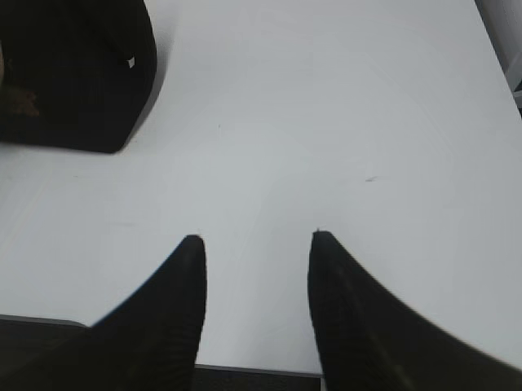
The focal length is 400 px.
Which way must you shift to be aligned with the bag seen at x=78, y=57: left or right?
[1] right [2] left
2
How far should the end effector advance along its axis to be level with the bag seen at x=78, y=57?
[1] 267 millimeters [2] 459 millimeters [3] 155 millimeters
1
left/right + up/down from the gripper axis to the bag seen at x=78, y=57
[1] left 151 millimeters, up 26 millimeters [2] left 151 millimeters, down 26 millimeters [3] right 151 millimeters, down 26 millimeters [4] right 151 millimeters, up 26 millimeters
1
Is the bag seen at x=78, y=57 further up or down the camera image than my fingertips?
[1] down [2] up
2
